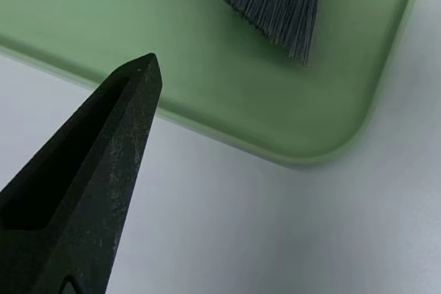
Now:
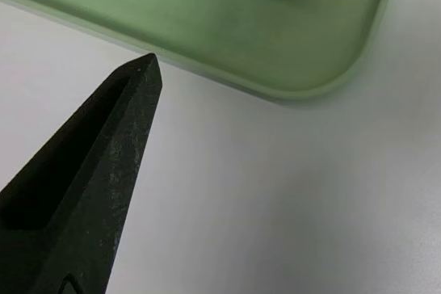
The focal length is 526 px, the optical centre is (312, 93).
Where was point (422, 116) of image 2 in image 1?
[419, 181]
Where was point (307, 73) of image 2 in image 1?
[313, 140]
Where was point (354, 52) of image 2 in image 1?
[357, 122]
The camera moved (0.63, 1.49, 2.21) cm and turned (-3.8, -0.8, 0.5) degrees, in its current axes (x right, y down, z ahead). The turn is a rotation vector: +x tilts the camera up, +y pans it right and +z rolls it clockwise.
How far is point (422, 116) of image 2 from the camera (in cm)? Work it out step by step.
Same point in image 1: (419, 181)
Lens distortion: small
Corrected for the turn = (419, 181) rotated by (3.8, 0.8, -0.5) degrees = (426, 145)
Shift in y = 145 - 116 = 29 px
Pixels from centre = 145 - 93 = 52 px
Depth = (focal length * move down - pixels from centre * move ahead) / shift = (526 * 1.49 - 52 * 2.21) / 29 = (783.74 - 114.92) / 29 = 668.82 / 29 = 23.1 cm
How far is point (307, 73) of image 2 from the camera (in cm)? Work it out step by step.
Same point in image 1: (313, 140)
Lens distortion: small
Corrected for the turn = (313, 140) rotated by (3.8, 0.8, -0.5) degrees = (321, 105)
Shift in y = 105 - 73 = 32 px
Pixels from centre = 105 - 93 = 12 px
Depth = (focal length * move down - pixels from centre * move ahead) / shift = (526 * 1.49 - 12 * 2.21) / 32 = (783.74 - 26.52) / 32 = 757.22 / 32 = 23.7 cm
